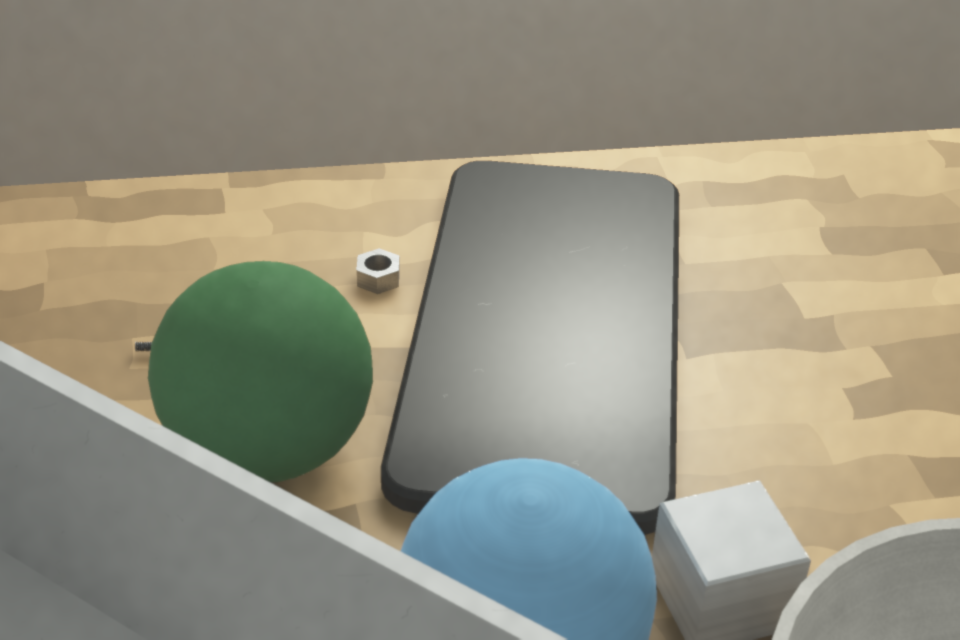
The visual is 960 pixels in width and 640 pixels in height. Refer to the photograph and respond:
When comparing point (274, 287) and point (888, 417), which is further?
point (888, 417)

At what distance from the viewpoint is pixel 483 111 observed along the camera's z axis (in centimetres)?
79.9

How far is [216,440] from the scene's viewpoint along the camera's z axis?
1.083 ft

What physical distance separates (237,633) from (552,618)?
0.225 feet

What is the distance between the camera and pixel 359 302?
420 millimetres

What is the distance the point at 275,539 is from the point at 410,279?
179 mm

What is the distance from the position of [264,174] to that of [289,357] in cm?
16.1

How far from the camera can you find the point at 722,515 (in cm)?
32.0

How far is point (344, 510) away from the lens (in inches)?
13.95

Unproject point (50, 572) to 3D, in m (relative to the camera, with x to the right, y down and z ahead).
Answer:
(-0.102, 0.060, 0.329)

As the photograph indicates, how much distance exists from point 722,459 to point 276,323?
127 mm

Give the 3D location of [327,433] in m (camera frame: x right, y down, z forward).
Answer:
(-0.037, 0.028, 0.337)

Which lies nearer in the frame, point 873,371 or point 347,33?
point 873,371

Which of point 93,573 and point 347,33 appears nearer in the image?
point 93,573

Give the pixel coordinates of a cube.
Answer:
(727,563)

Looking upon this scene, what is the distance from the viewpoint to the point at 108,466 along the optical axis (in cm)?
28.2

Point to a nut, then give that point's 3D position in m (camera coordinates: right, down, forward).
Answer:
(378, 271), at (-0.031, -0.015, 0.421)

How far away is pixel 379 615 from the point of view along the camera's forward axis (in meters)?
0.254

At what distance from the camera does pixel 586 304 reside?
0.408 m
